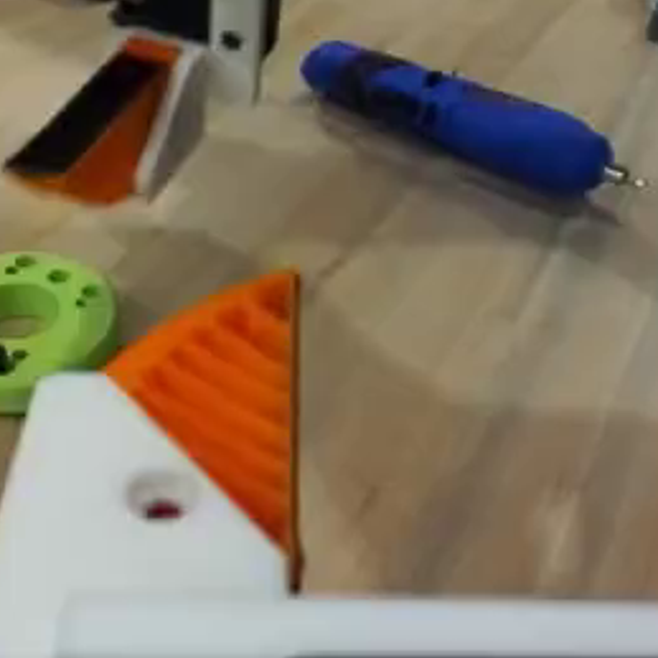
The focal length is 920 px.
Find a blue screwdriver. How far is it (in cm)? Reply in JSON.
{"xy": [519, 138], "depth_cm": 53.5}
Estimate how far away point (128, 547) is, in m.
0.15
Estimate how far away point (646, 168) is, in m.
0.59
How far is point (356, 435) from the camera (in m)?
0.39
